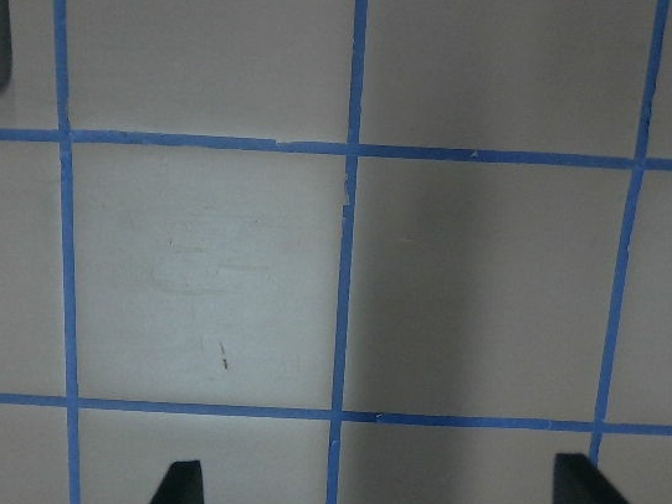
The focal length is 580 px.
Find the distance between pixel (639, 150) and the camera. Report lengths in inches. approx. 19.3 in
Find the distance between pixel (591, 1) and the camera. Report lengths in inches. approx. 18.5 in
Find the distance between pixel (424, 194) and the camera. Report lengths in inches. approx. 19.5 in
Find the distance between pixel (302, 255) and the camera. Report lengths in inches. approx. 19.8 in
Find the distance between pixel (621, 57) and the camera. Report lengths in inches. approx. 18.8 in
